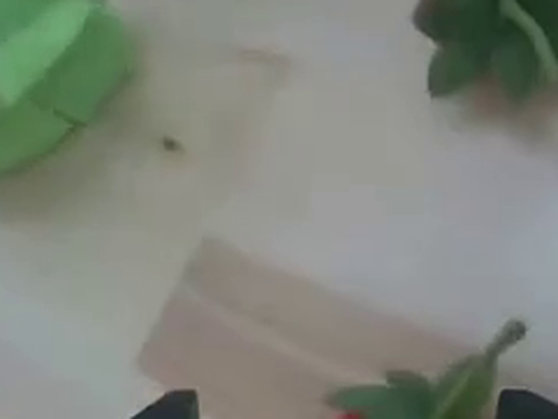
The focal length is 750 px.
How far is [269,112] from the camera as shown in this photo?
199 millimetres

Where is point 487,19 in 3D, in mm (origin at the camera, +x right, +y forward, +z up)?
(42, 157, 38)

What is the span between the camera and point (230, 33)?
0.708 feet

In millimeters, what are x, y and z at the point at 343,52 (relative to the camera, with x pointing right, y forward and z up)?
(16, 196, 39)

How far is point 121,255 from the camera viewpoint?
20.1 centimetres

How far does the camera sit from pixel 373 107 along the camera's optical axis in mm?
185

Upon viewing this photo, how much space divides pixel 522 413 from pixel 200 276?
0.349 feet

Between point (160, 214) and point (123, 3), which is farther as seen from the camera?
point (123, 3)

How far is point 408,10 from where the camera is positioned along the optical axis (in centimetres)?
19.2

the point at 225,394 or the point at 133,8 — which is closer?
the point at 225,394

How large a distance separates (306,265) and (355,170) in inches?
1.00

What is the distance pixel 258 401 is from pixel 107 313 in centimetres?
5.2

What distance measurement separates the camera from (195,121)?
20.9 cm

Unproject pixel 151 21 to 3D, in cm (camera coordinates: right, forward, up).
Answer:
(-3.8, 23.1, 5.5)

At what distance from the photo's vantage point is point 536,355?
146mm

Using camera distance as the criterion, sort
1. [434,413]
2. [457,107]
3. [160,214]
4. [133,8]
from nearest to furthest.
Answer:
[434,413] < [457,107] < [160,214] < [133,8]

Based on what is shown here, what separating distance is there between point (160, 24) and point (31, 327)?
3.77 inches

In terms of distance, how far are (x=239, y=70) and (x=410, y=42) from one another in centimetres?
4.7

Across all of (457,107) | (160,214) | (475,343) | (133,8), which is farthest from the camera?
(133,8)

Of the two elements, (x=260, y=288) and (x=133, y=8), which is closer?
(x=260, y=288)

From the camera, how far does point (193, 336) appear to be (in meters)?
0.181

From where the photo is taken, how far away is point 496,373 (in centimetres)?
14.6

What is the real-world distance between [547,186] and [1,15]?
14.3 centimetres
